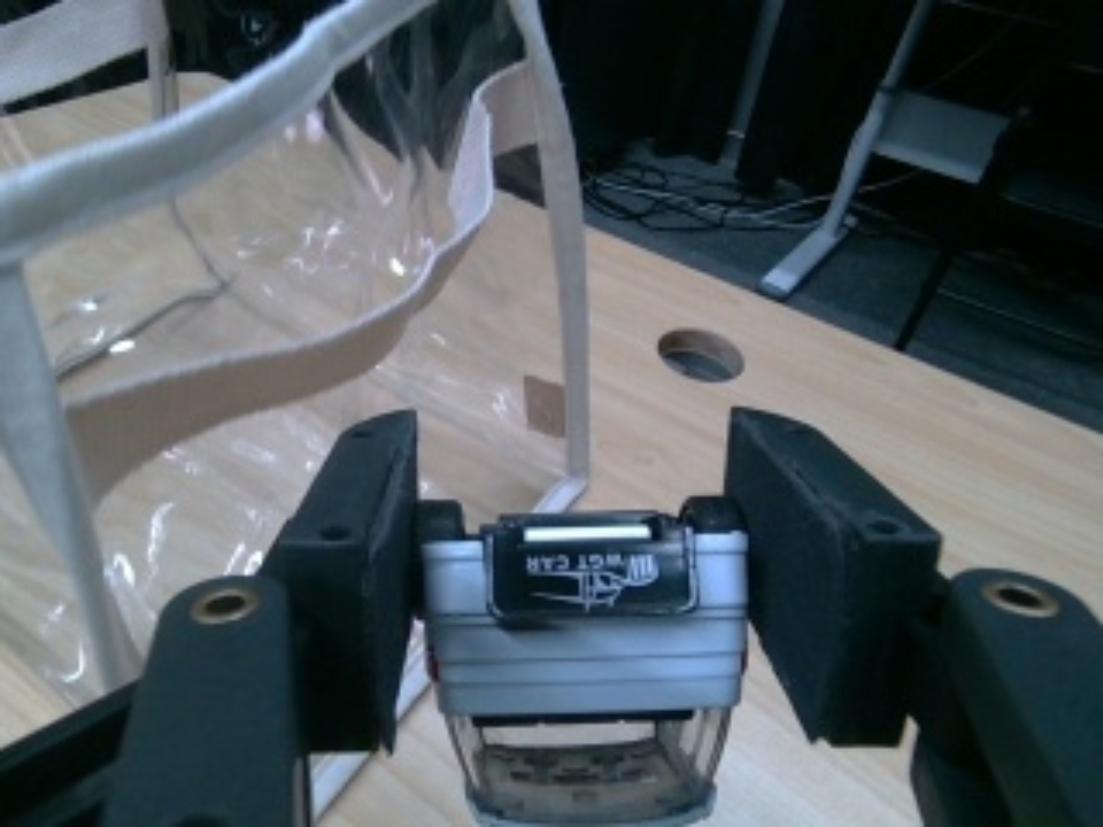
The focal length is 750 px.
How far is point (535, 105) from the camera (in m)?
0.227
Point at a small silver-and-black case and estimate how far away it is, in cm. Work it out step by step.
Pixel: (580, 635)
Edges: (434, 674), (747, 660)
Span in the image = sqrt((747 - 434)**2 + (674 - 660)**2) = 313 px
Real span ~ 3.7 cm
Depth = focal length * real span / span in the image = 750 * 3.7 / 313 = 8.9 cm
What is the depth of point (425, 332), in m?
0.416
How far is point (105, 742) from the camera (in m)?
0.064
